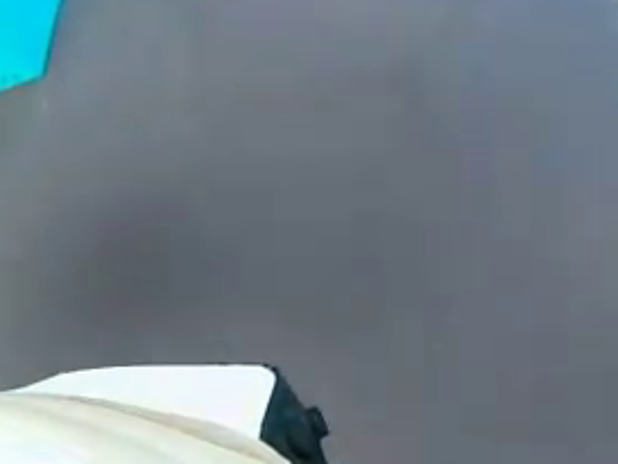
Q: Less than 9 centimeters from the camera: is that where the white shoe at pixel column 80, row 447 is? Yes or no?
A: Yes
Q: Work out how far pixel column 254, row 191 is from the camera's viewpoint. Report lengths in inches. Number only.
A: 15.1
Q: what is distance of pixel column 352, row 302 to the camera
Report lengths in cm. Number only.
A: 36.5
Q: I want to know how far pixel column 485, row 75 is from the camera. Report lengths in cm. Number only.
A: 42.1
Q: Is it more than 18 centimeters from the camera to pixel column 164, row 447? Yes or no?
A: No
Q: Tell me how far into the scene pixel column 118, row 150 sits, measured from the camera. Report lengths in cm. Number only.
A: 38.8
